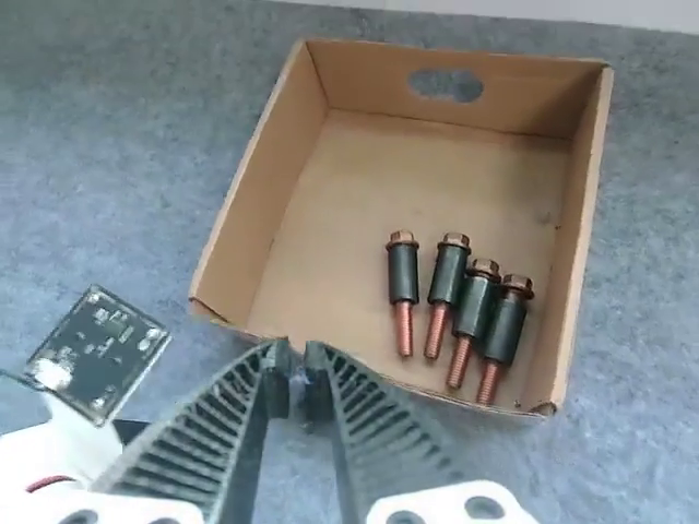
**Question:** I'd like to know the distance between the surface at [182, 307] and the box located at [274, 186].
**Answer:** 10.8 cm

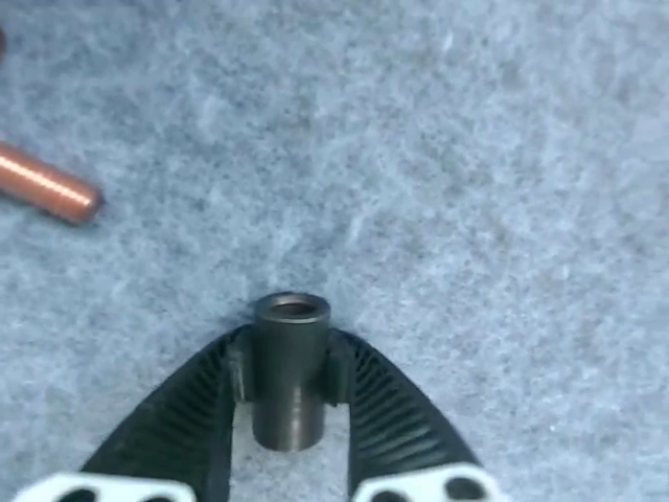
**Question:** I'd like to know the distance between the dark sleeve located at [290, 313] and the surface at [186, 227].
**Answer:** 4.2 cm

